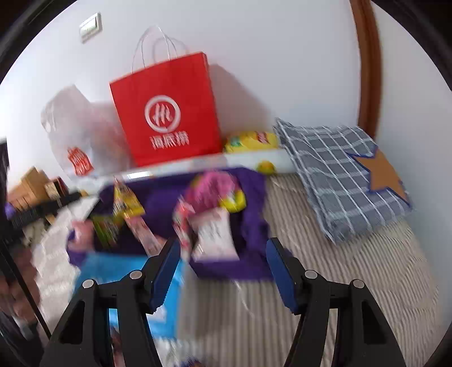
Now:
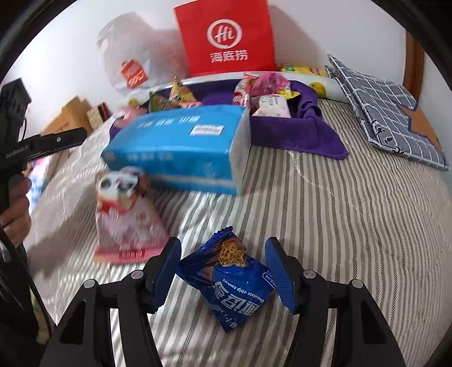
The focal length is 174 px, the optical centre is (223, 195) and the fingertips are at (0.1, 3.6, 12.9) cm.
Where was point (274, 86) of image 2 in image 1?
[216, 195]
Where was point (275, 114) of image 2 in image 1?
[217, 251]
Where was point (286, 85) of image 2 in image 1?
[228, 189]
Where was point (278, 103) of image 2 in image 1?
[220, 232]
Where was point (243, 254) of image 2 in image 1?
out of view
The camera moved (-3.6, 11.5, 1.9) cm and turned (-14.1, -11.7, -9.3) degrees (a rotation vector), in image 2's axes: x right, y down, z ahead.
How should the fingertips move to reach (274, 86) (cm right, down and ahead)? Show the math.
Same point in image 1: (216, 195)
Lens distortion: too large to triangulate
Estimated depth ≈ 23.2 cm
Right of the camera ≈ 8.3 cm
Down from the camera ≈ -17.6 cm
Offset = (right, down, depth) - fingertips = (8.3, -17.6, 23.2) - (0.1, 3.6, 12.9) = (8.2, -21.2, 10.3) cm
Is that point where the fingertips would close? no
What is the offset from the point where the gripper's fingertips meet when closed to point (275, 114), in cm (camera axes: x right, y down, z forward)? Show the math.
Same point in image 1: (217, 251)
Lens distortion: too large to triangulate
Estimated depth ≈ 18.7 cm
Right of the camera ≈ 6.3 cm
Down from the camera ≈ -9.8 cm
Offset = (right, down, depth) - fingertips = (6.3, -9.8, 18.7) - (0.1, 3.6, 12.9) = (6.2, -13.4, 5.8) cm
Is that point where the fingertips would close? no
